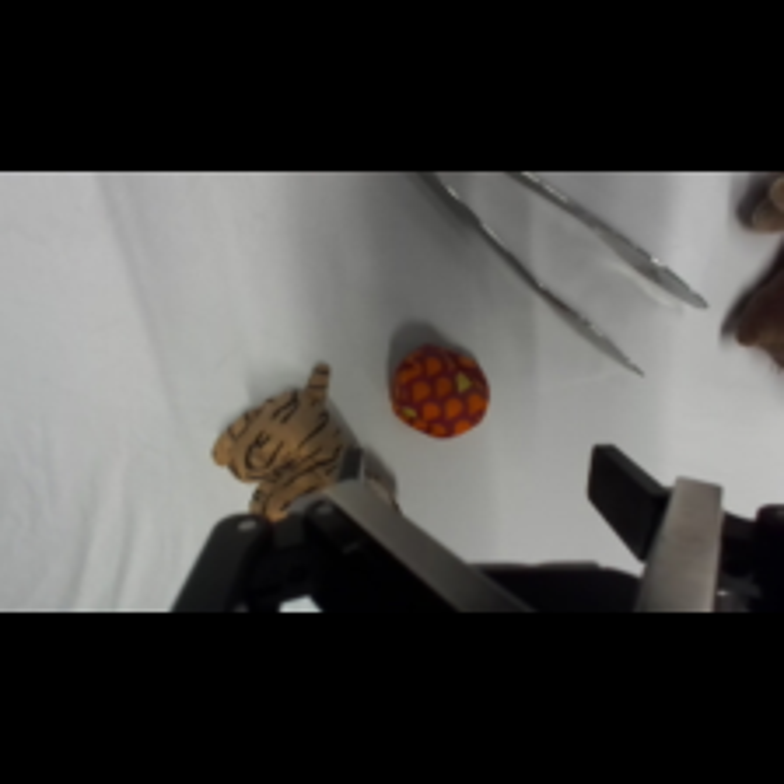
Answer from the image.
Q1. width check, the ball vs 3 in: is it wider
(yes/no)
A1. no

